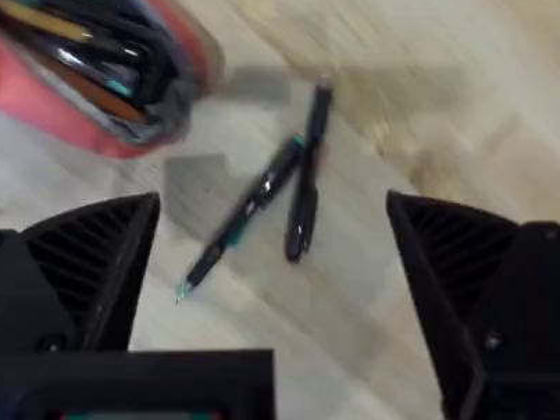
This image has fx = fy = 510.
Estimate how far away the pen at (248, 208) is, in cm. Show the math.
Actual span ≈ 14.7 cm
Edges: (177, 299), (302, 141)
Span in the image = √((302 - 177)² + (299 - 141)²) = 201 px
Depth = focal length × actual span / span in the image = 510 × 14.7 / 201 = 37.3 cm
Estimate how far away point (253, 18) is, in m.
0.342
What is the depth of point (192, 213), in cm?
36.1
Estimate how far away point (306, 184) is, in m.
0.357
